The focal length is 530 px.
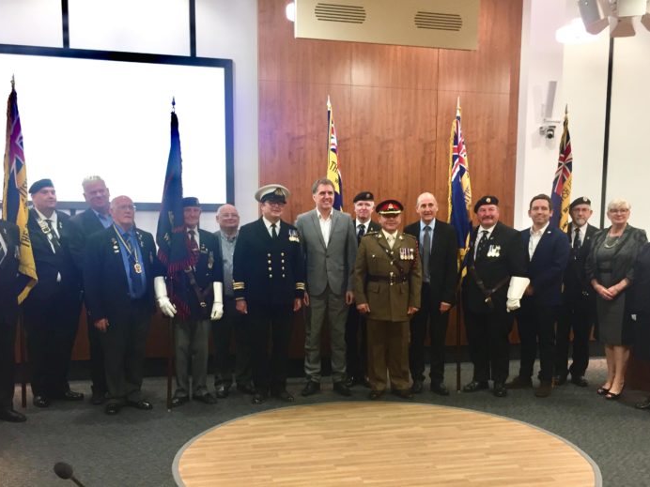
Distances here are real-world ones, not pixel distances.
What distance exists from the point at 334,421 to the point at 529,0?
5.17 meters

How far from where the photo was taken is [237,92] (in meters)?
5.62

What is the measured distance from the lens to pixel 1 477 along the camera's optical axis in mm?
2896

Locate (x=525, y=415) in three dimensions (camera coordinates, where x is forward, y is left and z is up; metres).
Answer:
(3.95, -1.51, -1.29)

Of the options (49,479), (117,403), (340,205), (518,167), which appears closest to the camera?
(49,479)

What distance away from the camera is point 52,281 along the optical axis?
4.00 m

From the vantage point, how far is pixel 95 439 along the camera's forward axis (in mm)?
3419

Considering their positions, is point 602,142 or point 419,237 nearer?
point 419,237

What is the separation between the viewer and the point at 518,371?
520cm

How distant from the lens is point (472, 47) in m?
5.04

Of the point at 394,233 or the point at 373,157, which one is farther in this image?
the point at 373,157

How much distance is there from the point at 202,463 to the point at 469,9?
4.44 m

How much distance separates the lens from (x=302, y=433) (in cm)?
352

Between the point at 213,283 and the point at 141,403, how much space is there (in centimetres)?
105

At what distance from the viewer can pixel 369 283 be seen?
4210 mm

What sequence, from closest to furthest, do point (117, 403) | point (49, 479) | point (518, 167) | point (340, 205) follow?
point (49, 479) < point (117, 403) < point (340, 205) < point (518, 167)

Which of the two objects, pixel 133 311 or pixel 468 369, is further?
pixel 468 369

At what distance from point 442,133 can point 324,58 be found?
157cm

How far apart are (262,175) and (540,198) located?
110 inches

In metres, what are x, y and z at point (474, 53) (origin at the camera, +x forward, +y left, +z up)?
(5.96, -1.70, 2.16)

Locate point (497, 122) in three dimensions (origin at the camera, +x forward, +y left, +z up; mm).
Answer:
(6075, -1991, 1399)

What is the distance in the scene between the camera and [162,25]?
5421 millimetres

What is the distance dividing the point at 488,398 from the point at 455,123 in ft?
8.57
